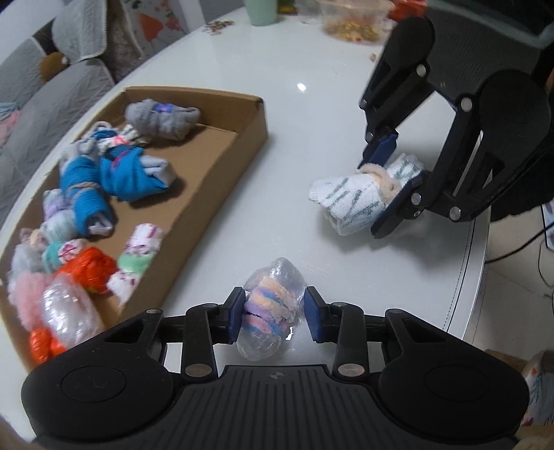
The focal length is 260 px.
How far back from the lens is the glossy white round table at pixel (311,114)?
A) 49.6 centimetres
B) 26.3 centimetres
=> B
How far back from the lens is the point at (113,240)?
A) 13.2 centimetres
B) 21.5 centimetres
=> B
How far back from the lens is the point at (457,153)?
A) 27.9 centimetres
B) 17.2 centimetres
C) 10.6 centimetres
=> C
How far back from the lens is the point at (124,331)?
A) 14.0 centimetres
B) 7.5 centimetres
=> B
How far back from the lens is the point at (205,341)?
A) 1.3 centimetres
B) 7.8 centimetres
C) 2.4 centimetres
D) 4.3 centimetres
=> B
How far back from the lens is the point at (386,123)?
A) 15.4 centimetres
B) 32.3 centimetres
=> A
